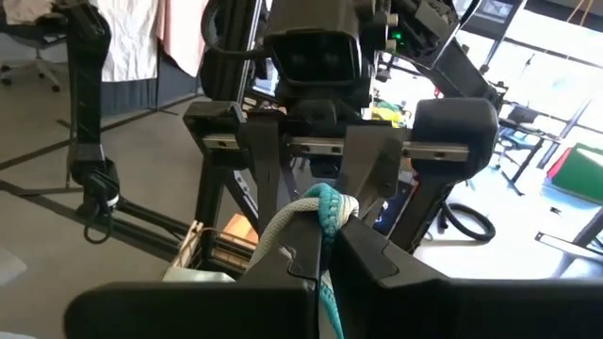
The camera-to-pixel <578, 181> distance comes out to 3.69 metres.
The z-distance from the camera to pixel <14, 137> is 2.27 metres.
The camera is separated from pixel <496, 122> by 0.16 metres.
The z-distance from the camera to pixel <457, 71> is 0.32 metres.
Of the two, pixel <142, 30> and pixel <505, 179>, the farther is pixel <505, 179>.
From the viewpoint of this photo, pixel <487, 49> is 4.12 metres away.
